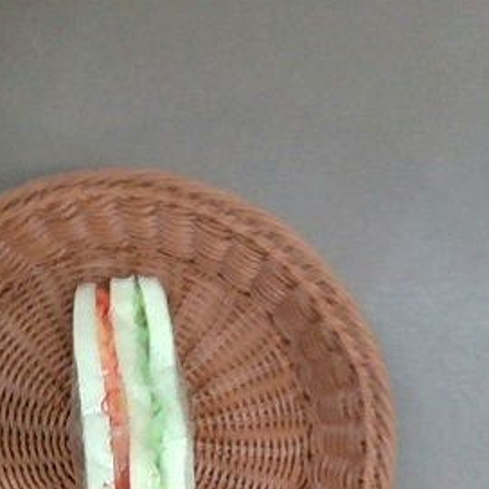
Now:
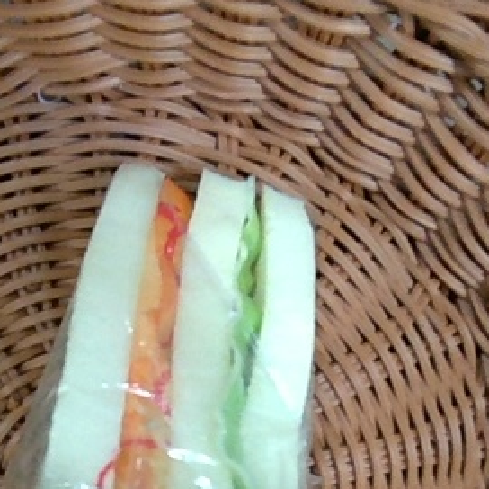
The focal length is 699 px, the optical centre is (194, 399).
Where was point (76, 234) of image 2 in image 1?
[68, 319]
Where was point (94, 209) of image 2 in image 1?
[73, 305]
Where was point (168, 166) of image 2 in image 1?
[97, 279]
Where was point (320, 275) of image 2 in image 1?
[182, 303]
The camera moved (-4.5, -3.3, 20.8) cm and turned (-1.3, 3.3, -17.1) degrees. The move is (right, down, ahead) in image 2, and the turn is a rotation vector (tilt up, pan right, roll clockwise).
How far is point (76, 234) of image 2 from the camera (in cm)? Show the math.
In image 1: (68, 319)
Lens distortion: small
Corrected for the turn = (68, 319) rotated by (1.3, -3.3, 17.1) degrees = (58, 262)
Parallax in y = 262 - 234 = 28 px
Pixels from centre = 262 - 399 = -137 px
Depth = (focal length × move down - pixels from centre × move ahead) / parallax = (699 × (-3.3) - (-137) × 20.8) / 28 = (-2306.7 - (-2849.6)) / 28 = 542.9 / 28 = 19.4 cm
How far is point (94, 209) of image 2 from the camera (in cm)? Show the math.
In image 1: (73, 305)
Lens distortion: small
Corrected for the turn = (73, 305) rotated by (1.3, -3.3, 17.1) degrees = (67, 250)
Parallax in y = 250 - 209 = 41 px
Pixels from centre = 250 - 399 = -149 px
Depth = (focal length × move down - pixels from centre × move ahead) / parallax = (699 × (-3.3) - (-149) × 20.8) / 41 = (-2306.7 - (-3099.2)) / 41 = 792.5 / 41 = 19.3 cm
